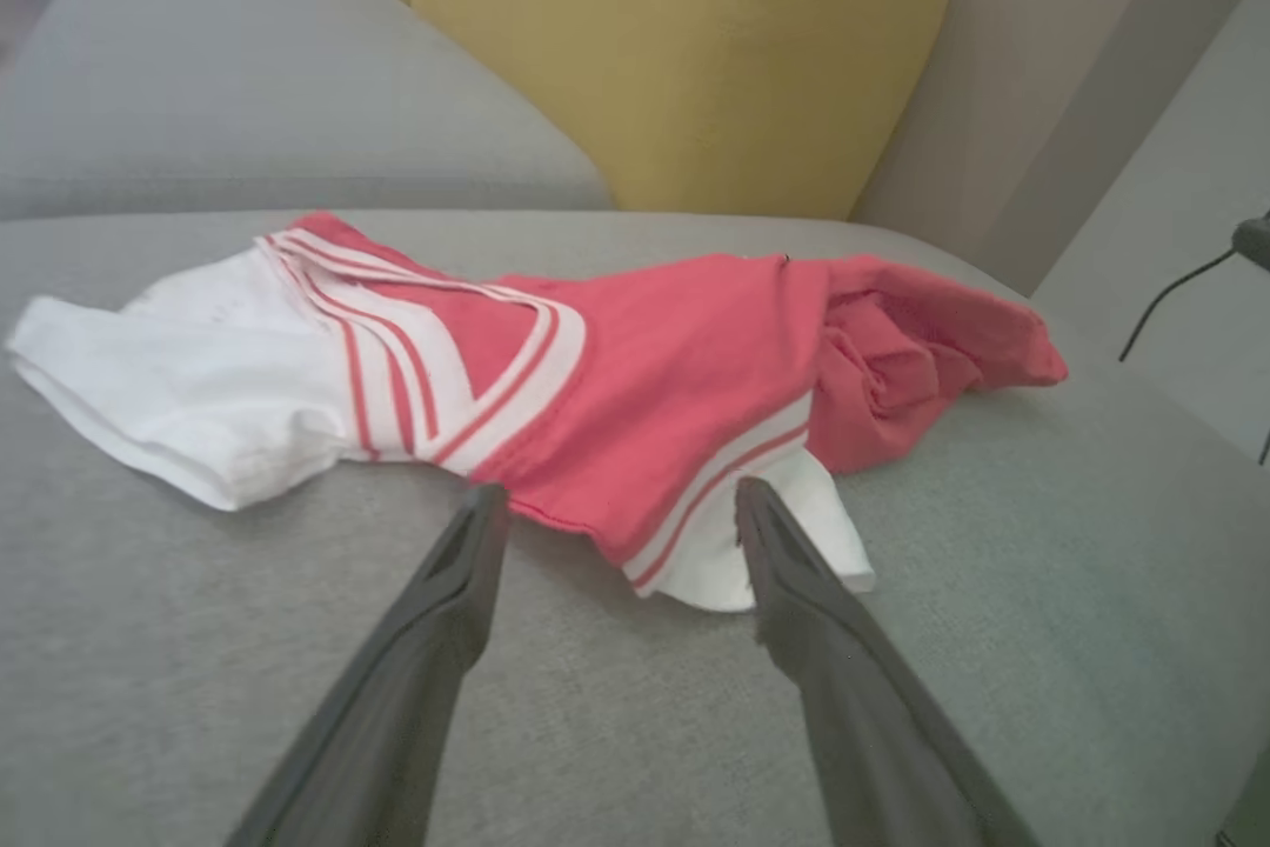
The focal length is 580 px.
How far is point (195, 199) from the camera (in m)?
0.426
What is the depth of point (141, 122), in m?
0.429
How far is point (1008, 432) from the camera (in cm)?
32.3
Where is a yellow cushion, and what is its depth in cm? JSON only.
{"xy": [724, 98], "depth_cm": 56.4}
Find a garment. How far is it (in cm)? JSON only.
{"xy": [620, 389], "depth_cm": 18.1}
